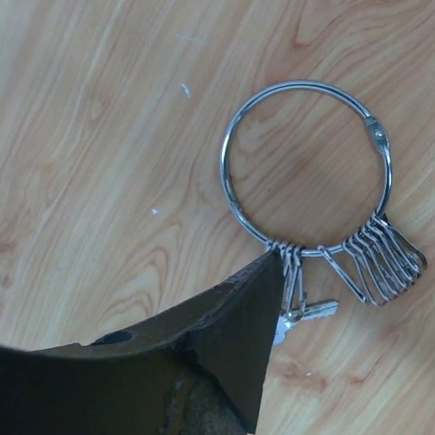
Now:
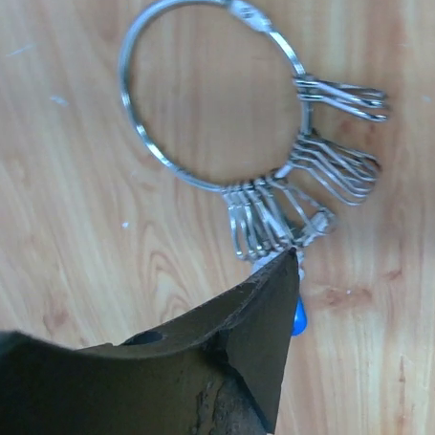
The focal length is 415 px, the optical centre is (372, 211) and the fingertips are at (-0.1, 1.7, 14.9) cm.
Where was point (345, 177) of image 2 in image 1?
[384, 273]
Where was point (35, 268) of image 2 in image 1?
[23, 192]
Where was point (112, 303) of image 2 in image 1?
[75, 264]
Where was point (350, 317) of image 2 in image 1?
[293, 395]
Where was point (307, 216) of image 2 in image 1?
[319, 300]
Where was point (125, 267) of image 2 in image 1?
[120, 243]
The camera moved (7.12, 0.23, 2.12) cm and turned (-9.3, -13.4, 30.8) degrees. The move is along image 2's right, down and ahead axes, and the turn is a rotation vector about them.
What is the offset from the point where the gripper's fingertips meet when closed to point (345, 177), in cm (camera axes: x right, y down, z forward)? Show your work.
Match in image 1: (384, 273)
Lens distortion: small
Corrected for the turn = (384, 273) rotated by (9.3, 13.4, -30.8) degrees = (492, 168)
Disparity in x = 492 - 345 = 147 px
Pixels from centre = 492 - 372 = 120 px
Depth = (focal length * move right - pixels from centre * move ahead) / disparity = (415 * 7.12 - 120 * 2.12) / 147 = (2954.8 - 254.4) / 147 = 2700.4 / 147 = 18.4 cm
Right of the camera = (x - centre x) * depth / focal length = (345 - 372) * 18.4 / 415 = -1.2 cm
Down from the camera = (y - centre y) * depth / focal length = (177 - 211) * 18.4 / 415 = -1.5 cm
Offset = (right, down, depth) - fingertips = (-1.2, -1.5, 18.4) - (-0.1, 1.7, 14.9) = (-1.1, -3.2, 3.5) cm
If I closed now, would that point be between the fingertips? no
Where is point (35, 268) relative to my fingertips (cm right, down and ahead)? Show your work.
Match in image 1: (23, 192)
Lens distortion: small
Corrected for the turn = (23, 192) rotated by (9.3, 13.4, -30.8) degrees = (179, 266)
Disparity in x = 179 - 35 = 144 px
Pixels from centre = 179 - 372 = -193 px
Depth = (focal length * move right - pixels from centre * move ahead) / disparity = (415 * 7.12 - (-193) * 2.12) / 144 = (2954.8 - (-409.16)) / 144 = 3363.96 / 144 = 23.4 cm
Right of the camera ≈ -19.3 cm
Down from the camera ≈ 3.2 cm
Offset = (right, down, depth) - fingertips = (-19.3, 3.2, 23.4) - (-0.1, 1.7, 14.9) = (-19.2, 1.5, 8.5) cm
If I closed now, would that point be between the fingertips? no
